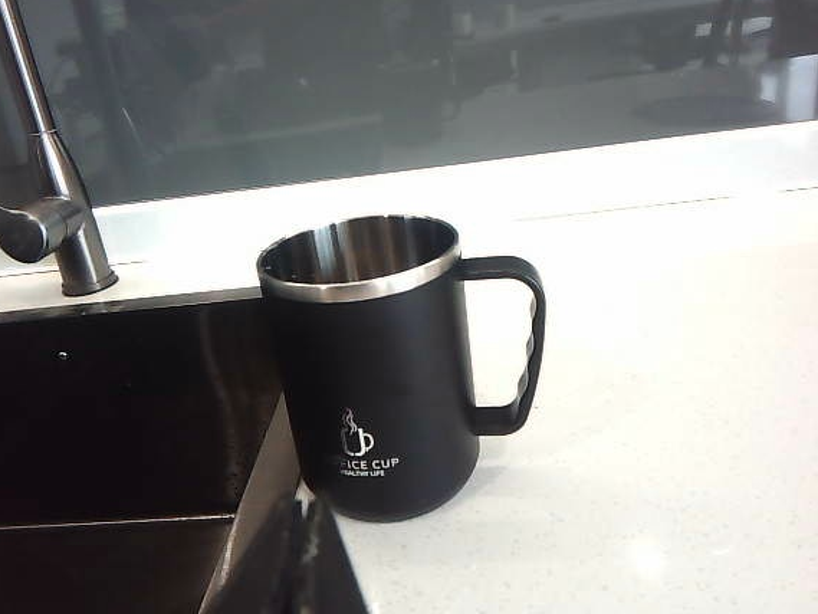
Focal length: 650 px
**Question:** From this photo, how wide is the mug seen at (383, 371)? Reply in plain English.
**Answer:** The real width of the mug seen at (383, 371) is roughly 10.8 cm.

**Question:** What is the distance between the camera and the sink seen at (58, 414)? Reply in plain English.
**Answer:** The camera is separated from the sink seen at (58, 414) by 54.9 cm.

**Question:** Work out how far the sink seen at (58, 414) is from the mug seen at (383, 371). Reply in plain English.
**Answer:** Between the sink seen at (58, 414) and the mug seen at (383, 371), the distance is 41.4 cm.

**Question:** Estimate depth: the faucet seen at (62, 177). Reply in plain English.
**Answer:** The camera sees the faucet seen at (62, 177) at a depth of 56.2 cm.

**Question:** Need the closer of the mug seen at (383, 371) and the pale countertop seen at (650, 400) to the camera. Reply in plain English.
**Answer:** Of the mug seen at (383, 371) and the pale countertop seen at (650, 400), nearest the camera position is the mug.

